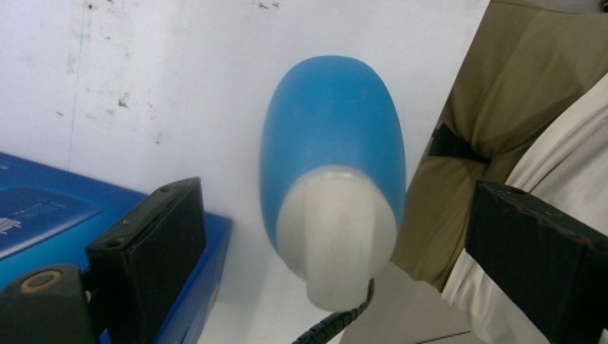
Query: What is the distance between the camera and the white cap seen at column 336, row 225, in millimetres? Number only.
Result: 79
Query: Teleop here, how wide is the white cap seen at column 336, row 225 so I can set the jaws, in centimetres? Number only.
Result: 3.3
